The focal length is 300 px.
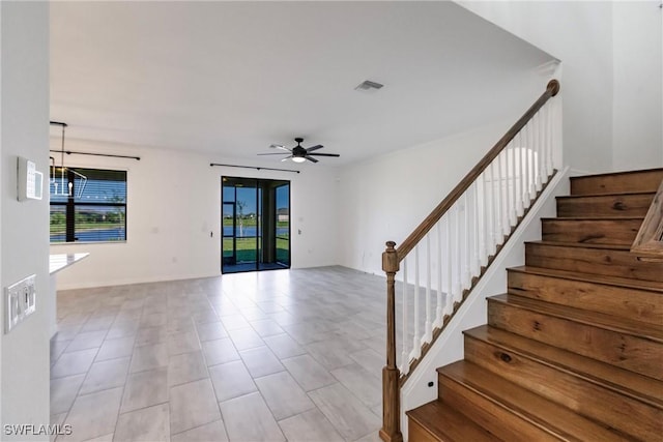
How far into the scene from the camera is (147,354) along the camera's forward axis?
282 centimetres

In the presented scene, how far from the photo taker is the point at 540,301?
1986 millimetres

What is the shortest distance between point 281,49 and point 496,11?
5.61 feet

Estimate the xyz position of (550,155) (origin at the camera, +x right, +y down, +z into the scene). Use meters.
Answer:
(2.05, -0.61, 2.80)

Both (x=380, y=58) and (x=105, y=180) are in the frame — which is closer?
(x=380, y=58)

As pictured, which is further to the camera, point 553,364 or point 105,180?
point 105,180

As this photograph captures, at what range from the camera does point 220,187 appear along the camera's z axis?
673cm

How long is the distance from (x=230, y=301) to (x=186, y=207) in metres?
2.82

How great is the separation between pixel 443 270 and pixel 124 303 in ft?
16.7

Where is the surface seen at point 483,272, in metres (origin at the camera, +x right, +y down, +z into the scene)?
(1.09, 0.37, 2.14)

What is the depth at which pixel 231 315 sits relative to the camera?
3.96m

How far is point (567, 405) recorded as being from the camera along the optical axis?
1.43m

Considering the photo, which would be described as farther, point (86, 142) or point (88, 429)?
point (86, 142)

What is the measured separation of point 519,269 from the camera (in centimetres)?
219

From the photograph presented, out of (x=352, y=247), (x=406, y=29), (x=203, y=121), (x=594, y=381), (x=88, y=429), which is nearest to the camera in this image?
(x=594, y=381)

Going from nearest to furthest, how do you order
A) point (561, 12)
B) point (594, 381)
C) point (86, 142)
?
point (594, 381)
point (561, 12)
point (86, 142)

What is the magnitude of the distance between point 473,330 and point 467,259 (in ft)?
1.53

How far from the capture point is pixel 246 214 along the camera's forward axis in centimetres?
773

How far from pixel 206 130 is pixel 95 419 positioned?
4.03 metres

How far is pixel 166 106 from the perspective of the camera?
12.3 feet

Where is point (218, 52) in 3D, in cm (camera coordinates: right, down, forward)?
(-97, -144, 255)

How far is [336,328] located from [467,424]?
2015 millimetres

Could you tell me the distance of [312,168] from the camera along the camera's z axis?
7.85 metres
